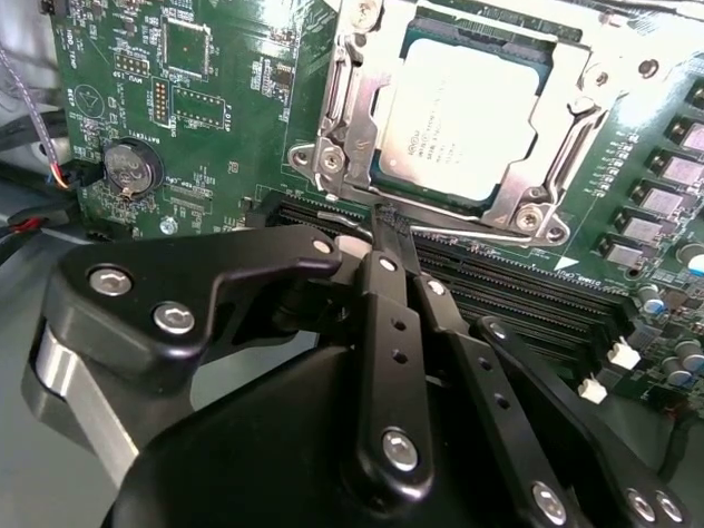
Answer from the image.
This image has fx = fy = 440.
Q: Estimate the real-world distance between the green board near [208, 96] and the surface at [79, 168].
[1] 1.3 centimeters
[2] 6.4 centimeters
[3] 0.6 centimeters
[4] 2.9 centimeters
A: 2
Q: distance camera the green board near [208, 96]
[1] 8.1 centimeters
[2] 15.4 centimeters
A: 2
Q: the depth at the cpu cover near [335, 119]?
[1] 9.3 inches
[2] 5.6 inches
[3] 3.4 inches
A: 2
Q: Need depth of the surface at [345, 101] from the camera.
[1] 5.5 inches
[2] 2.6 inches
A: 1
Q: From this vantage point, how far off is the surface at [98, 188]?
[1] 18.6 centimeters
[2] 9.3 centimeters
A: 1
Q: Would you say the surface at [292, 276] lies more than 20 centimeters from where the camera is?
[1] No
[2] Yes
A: 1
